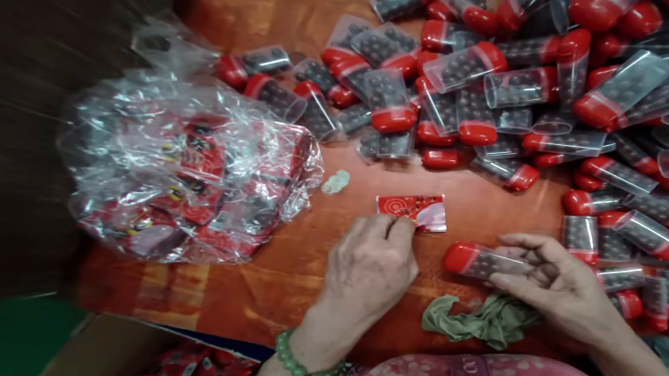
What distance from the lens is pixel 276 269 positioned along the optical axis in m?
0.319

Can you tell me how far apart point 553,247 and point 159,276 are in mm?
385

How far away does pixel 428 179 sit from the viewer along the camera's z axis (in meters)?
0.293

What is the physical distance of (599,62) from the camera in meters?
0.207

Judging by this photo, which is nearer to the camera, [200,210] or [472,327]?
[472,327]

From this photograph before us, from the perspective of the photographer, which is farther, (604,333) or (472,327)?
(472,327)

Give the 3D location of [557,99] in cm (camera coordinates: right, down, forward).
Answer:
(18.7, -10.6, 21.8)

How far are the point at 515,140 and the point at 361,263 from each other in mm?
219

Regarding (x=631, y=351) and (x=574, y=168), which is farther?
(x=574, y=168)

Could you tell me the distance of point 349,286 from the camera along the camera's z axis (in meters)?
0.217

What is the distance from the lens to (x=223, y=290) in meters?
0.331

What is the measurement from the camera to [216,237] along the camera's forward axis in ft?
1.075

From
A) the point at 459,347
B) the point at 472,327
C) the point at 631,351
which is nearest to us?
the point at 631,351

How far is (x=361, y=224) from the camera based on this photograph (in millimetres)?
247

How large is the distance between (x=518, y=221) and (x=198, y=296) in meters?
0.349

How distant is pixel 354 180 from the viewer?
0.314m

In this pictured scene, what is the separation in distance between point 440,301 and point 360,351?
11.1 cm

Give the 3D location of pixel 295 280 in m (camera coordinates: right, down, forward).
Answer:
(-0.040, 0.127, 0.311)

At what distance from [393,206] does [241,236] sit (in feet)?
0.507

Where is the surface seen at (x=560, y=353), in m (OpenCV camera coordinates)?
(0.225, 0.227, 0.214)

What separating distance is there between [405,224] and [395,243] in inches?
1.27

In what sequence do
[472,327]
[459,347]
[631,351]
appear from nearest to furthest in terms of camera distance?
[631,351]
[472,327]
[459,347]

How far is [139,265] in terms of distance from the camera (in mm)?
365
